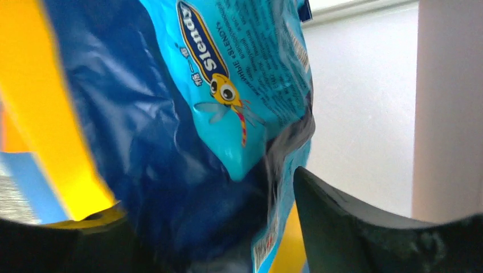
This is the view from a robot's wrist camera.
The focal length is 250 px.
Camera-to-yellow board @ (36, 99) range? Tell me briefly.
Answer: It's about 189 millimetres away.
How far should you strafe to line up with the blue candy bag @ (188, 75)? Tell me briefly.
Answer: I'd say 17 millimetres to the left.
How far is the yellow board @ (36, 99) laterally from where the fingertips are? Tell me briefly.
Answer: Should be 161 millimetres to the left.
